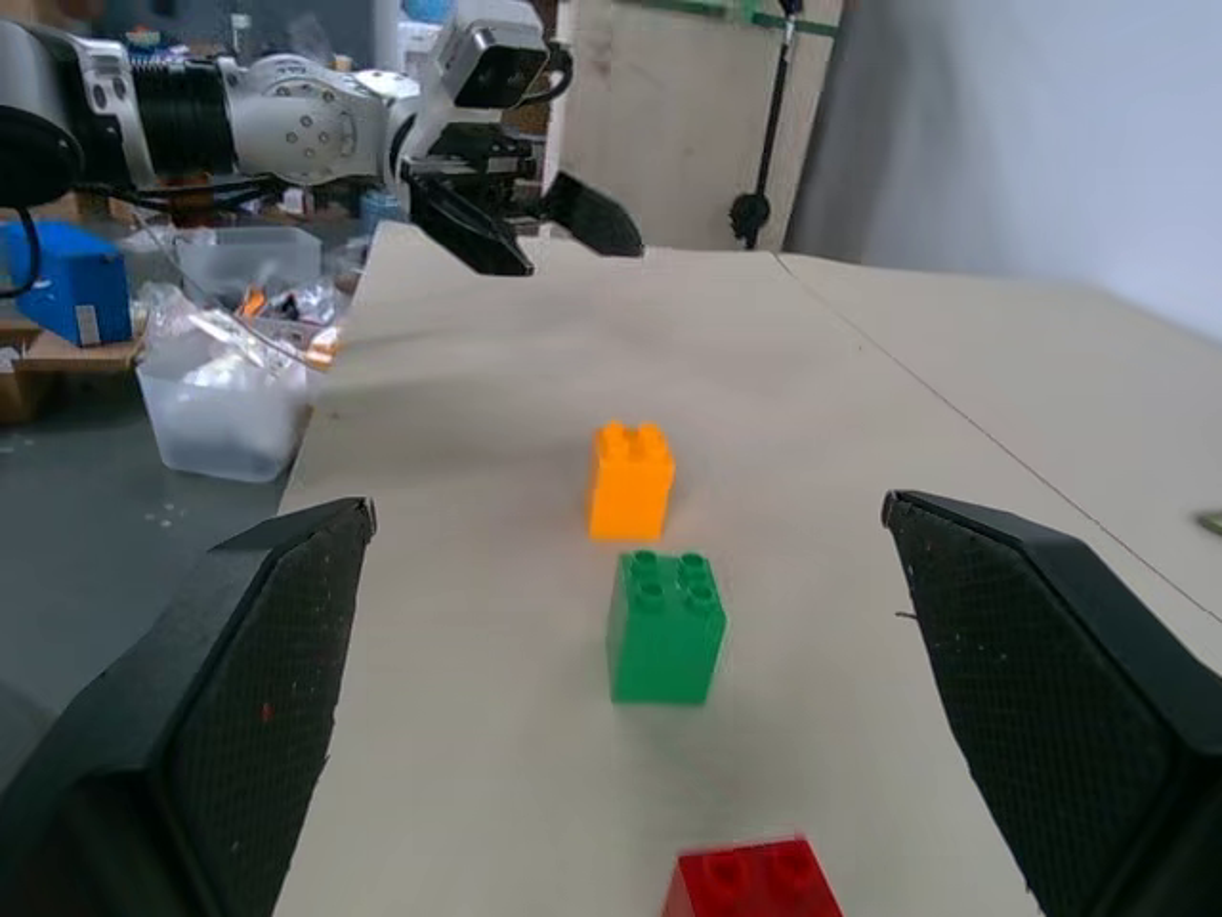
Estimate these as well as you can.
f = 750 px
Query: Estimate depth: the orange-yellow cube at x=634, y=463. (in cm) Answer in JSON.
Result: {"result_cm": 30.2}
Query: What's the minimum gripper opening that fits around the orange-yellow cube at x=634, y=463, in cm? Answer in JSON.
Result: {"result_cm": 3.1}
Query: So which is further, the red cube at x=766, y=879 or the green cube at x=669, y=619? Answer in JSON.
Result: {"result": "green cube"}
